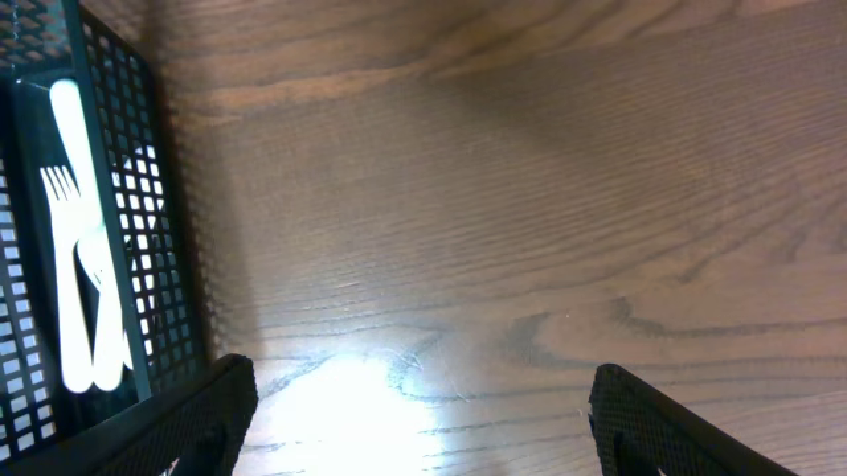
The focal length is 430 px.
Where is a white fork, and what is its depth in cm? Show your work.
Location: (60, 187)
Endpoints: (60, 167), (82, 392)
Span in the image = sqrt((82 - 60)^2 + (392 - 167)^2) = 226 px
True span: about 15.8 cm
Depth = focal length * true span / span in the image = 430 * 15.8 / 226 = 30.1 cm
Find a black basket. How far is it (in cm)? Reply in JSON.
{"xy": [125, 124], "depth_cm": 25.8}
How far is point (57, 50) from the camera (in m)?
0.29
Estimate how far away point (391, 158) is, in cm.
30.7
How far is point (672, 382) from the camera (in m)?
0.31
